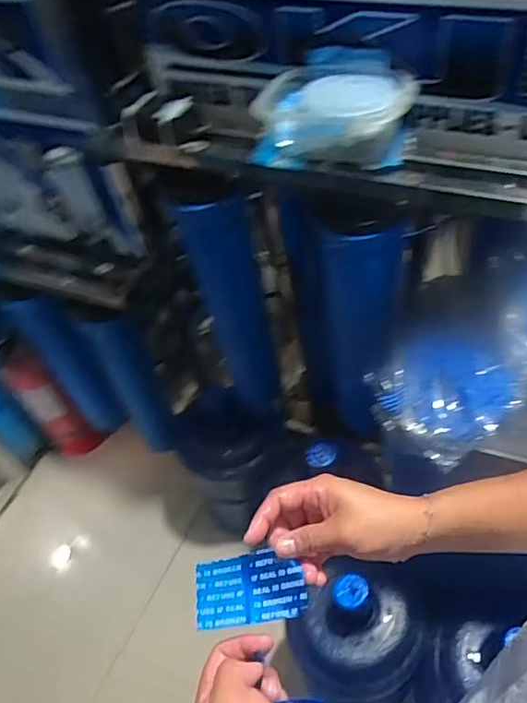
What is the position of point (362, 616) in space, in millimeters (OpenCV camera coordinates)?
(182, 483, 948)

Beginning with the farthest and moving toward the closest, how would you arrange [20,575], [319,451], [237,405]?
1. [20,575]
2. [237,405]
3. [319,451]

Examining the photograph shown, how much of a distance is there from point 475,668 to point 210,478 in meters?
0.634

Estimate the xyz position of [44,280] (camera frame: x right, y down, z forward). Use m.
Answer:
(-0.415, -0.133, 1.117)

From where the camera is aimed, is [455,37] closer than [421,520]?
No

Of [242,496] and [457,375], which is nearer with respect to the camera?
[457,375]

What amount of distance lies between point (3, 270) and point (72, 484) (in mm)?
811

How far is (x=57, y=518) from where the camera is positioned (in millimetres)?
1701

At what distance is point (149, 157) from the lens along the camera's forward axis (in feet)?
2.606

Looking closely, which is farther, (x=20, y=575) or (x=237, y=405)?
(x=20, y=575)

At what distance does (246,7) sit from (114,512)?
146.8 cm

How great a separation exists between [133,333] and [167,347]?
15.91 inches

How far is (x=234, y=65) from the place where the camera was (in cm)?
75.1

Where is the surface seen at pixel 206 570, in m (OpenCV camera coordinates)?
(-0.042, 0.170, 0.419)

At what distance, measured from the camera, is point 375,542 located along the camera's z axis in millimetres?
393

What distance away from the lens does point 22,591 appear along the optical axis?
1.469m

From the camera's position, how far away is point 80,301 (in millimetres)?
1097

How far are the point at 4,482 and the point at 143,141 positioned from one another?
1.239 metres

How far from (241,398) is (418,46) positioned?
82.8cm

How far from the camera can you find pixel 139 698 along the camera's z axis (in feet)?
4.165

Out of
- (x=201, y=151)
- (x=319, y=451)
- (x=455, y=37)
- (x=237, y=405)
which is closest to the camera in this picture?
(x=455, y=37)

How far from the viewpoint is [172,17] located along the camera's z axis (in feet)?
2.424

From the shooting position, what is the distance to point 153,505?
65.97 inches
